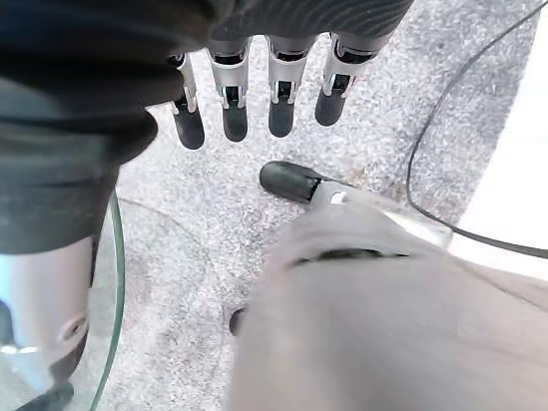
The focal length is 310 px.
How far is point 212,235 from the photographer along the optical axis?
2.178 ft

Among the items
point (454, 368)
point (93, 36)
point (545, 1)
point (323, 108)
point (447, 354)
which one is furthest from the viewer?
point (545, 1)

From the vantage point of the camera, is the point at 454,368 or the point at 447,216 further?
the point at 447,216

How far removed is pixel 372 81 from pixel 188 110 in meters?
0.570

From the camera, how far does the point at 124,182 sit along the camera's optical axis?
0.658m

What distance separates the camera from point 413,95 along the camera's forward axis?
618mm

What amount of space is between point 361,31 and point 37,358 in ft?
0.365

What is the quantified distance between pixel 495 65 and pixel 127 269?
0.828 meters

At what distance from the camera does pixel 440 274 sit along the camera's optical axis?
0.464 feet

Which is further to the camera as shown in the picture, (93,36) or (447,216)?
(447,216)

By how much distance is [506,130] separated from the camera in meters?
0.623

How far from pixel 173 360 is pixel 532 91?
35.56 inches

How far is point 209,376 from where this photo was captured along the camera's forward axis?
703 mm

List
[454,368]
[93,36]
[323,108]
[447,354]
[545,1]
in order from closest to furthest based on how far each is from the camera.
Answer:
[93,36] → [447,354] → [454,368] → [323,108] → [545,1]

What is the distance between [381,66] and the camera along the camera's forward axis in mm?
615

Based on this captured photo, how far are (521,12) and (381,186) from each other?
1.269 ft

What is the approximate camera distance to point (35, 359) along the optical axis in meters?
0.061

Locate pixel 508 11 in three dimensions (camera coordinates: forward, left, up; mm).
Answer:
(599, -418, 348)

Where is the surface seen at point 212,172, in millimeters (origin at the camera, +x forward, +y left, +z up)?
(648, 128, 69)

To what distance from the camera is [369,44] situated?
10.3cm

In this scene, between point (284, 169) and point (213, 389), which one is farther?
point (213, 389)

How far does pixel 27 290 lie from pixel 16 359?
17 mm

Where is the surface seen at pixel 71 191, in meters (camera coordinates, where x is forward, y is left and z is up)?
(0.052, 0.035, 0.002)
